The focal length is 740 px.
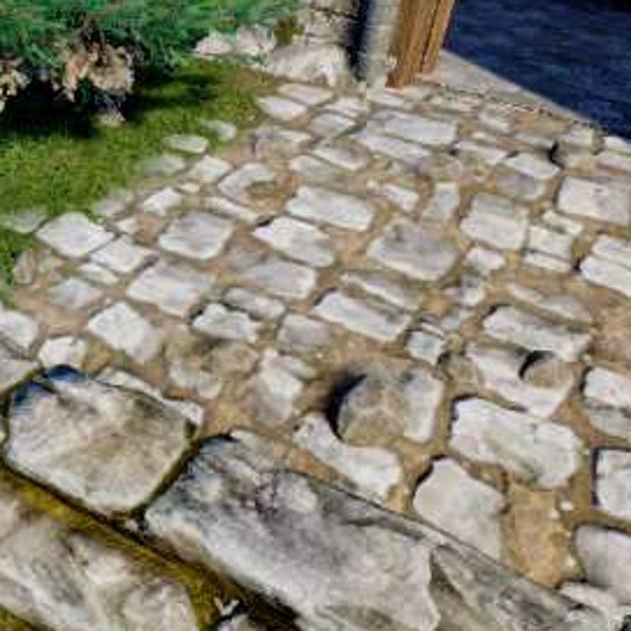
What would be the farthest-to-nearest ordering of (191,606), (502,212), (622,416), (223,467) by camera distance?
(502,212), (622,416), (223,467), (191,606)

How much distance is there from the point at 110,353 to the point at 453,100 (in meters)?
3.28

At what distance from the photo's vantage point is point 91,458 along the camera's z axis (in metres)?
2.41

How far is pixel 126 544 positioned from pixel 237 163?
7.48 feet

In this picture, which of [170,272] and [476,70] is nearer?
[170,272]

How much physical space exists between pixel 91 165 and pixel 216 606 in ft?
7.92

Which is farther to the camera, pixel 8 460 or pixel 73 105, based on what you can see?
pixel 73 105

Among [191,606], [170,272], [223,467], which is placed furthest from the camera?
[170,272]

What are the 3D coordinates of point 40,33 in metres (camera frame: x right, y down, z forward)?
(-1.18, -1.21, 2.96)

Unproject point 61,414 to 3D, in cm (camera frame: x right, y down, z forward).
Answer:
(-92, 35, 255)

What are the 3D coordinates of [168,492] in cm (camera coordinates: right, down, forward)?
(-49, 57, 237)

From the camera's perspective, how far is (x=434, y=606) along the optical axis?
2.28 meters

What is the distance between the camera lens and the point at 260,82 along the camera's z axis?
492 cm

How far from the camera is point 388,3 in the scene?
4779 mm

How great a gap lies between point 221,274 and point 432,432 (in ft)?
3.65

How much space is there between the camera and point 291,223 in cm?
370

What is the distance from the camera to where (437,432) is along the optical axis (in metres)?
2.80

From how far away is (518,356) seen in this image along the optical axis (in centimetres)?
321

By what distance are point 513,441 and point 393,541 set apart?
2.15 ft

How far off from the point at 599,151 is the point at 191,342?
9.72ft

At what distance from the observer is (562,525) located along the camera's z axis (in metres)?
2.62

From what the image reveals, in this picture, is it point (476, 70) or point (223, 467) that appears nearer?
point (223, 467)

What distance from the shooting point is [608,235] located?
398 centimetres
